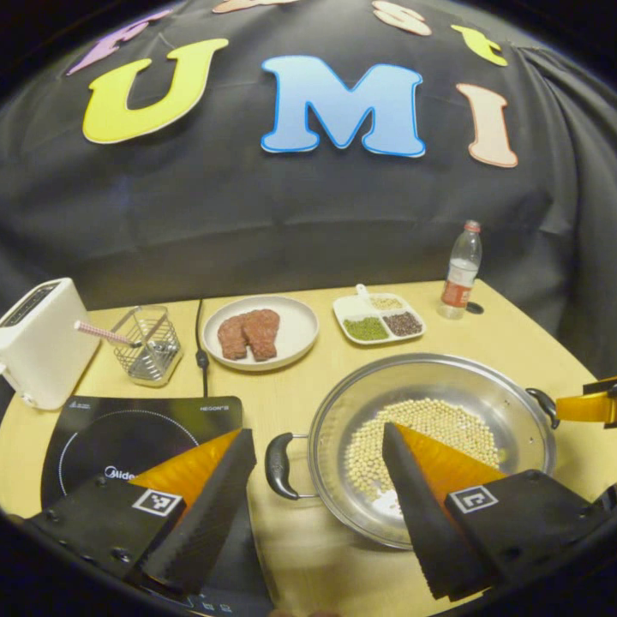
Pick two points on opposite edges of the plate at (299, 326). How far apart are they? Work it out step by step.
Actual size: about 21.9 cm
Edge pixels: (200, 333), (318, 333)
Size in the image = 318 - 200 = 118 px
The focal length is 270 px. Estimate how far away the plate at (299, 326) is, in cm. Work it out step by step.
Depth = focal length * actual size / size in the image = 270 * 21.9 / 118 = 50.1 cm
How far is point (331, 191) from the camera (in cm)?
51.0
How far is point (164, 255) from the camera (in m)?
0.532
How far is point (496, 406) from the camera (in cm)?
28.0
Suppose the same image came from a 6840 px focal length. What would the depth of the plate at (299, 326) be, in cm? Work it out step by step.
Depth = focal length * actual size / size in the image = 6840 * 21.9 / 118 = 1269.5 cm
